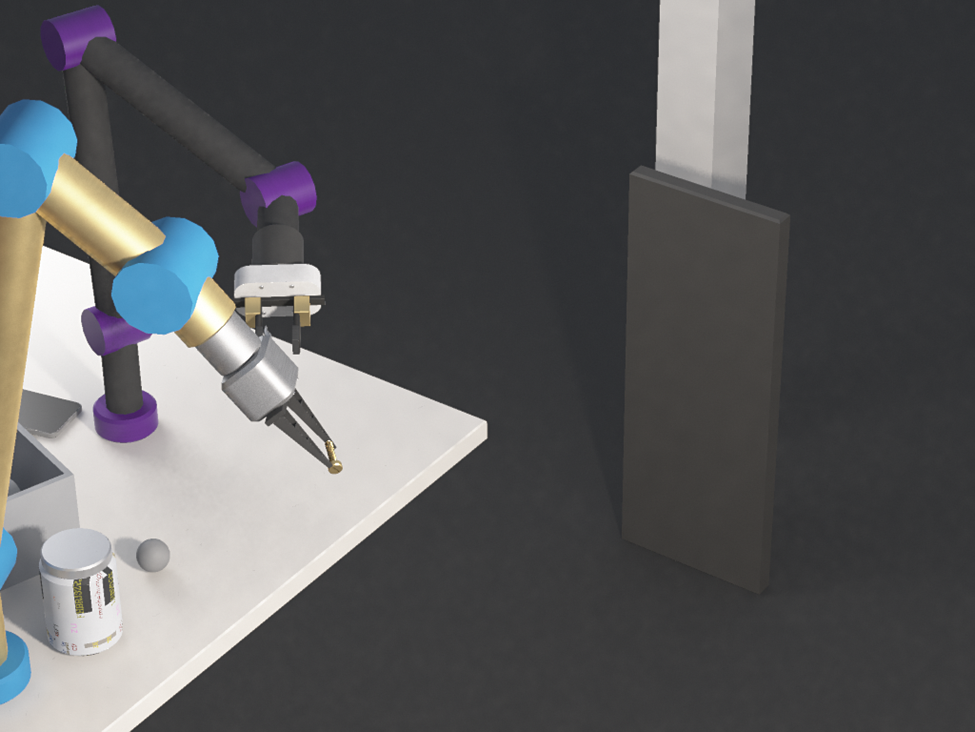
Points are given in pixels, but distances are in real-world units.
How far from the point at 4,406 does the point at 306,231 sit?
2.774 meters

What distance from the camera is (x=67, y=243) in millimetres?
5616

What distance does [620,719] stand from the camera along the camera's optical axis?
4389mm

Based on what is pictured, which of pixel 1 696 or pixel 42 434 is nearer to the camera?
pixel 1 696

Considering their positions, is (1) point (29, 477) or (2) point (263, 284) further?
(1) point (29, 477)

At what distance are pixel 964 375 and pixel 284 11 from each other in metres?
2.050

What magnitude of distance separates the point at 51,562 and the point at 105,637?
11.4 cm

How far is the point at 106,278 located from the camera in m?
3.418

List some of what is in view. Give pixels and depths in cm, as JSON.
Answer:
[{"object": "ball", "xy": [152, 555], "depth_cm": 328.4}]

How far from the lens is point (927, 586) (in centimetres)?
466.2

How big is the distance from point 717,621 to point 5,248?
81.83 inches

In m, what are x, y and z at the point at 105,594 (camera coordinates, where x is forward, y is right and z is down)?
(3.143, -0.430, 0.257)

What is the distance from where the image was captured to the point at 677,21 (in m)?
4.543

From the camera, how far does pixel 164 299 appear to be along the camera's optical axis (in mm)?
2757

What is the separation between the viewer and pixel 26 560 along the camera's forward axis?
3285 millimetres

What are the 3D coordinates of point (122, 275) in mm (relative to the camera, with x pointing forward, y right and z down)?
(2752, -360, -89)

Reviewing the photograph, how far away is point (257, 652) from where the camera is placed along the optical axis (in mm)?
4535

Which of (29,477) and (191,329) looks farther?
(29,477)
